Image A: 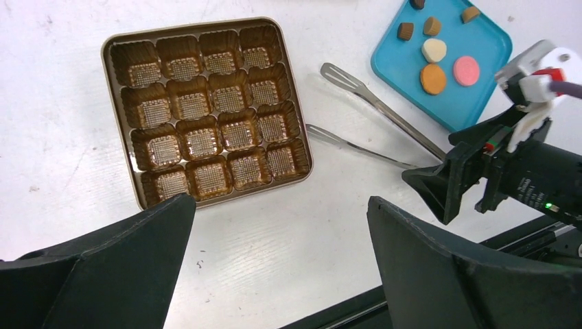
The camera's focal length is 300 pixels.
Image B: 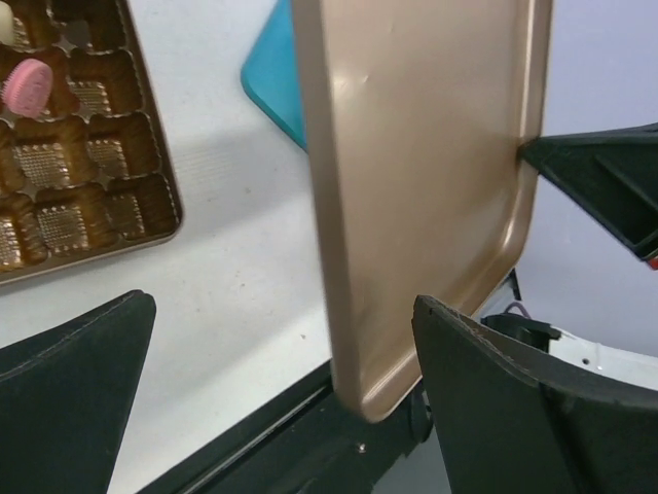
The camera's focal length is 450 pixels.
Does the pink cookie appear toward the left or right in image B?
left

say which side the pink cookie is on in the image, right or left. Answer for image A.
right

